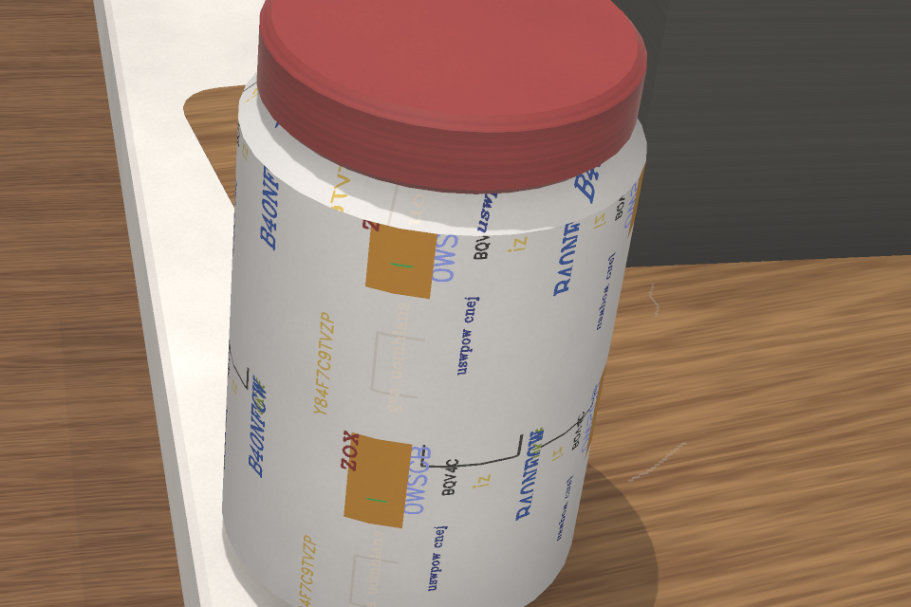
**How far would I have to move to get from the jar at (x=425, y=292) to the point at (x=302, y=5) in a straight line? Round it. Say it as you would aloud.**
six centimetres

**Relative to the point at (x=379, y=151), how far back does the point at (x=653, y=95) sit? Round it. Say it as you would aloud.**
fifteen centimetres

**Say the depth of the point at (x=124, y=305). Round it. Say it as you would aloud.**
one hundred fifty-four centimetres

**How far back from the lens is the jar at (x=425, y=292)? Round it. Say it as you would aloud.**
thirty centimetres

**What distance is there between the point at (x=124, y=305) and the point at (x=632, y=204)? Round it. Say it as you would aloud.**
one hundred twenty-six centimetres

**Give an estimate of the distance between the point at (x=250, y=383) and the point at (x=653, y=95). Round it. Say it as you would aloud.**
fifteen centimetres

